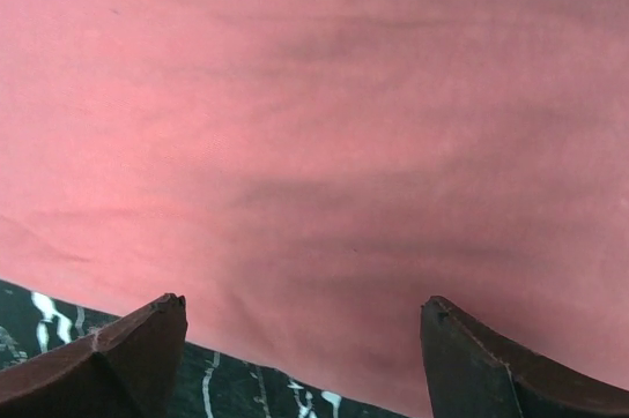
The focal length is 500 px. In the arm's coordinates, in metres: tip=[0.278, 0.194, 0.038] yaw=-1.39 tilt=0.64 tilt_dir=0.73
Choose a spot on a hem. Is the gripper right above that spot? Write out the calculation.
Hem: at (320, 358)
Spot straight below the gripper: (328, 275)
Error right in the image ≈ -0.003 m
Error up in the image ≈ -0.035 m
Image right, in the arm's axes = (cos(yaw), sin(yaw)) = (cos(-1.39), sin(-1.39)) = (0.180, -0.984)
Image up, in the arm's axes = (-sin(yaw), cos(yaw)) = (0.984, 0.180)
Move = error right * image right + error up * image up = -0.003 * (0.180, -0.984) + (-0.035) * (0.984, 0.180) = (-0.035, -0.003) m
New position = tip + move = (0.278, 0.194) + (-0.035, -0.003) = (0.243, 0.191) m
Distance to move = sqrt((-0.035)^2 + (-0.003)^2) = 0.035 m
Lined up (within 0.02 m)? 0.035 >= 0.02, so no
